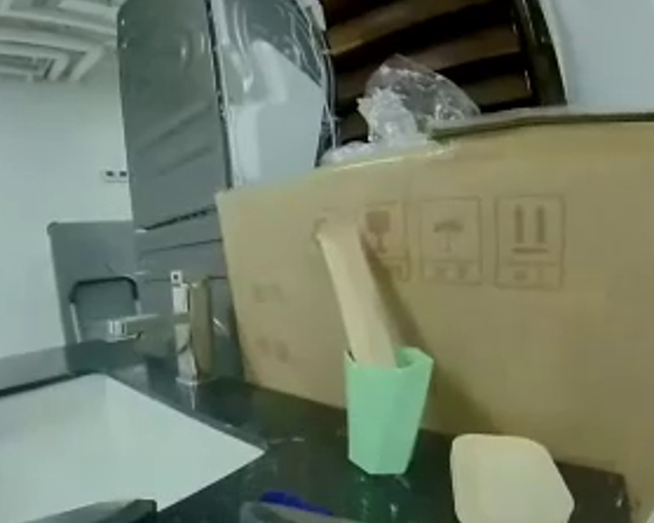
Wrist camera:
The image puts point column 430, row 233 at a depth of 31 centimetres.
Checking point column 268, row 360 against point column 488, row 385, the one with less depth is point column 488, row 385.
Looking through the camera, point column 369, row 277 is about 32 centimetres away.
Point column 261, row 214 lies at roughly 42 centimetres from the camera.
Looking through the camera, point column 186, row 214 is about 90 centimetres away.
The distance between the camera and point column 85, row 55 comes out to 187 centimetres.
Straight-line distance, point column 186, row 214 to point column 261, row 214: 57 centimetres.
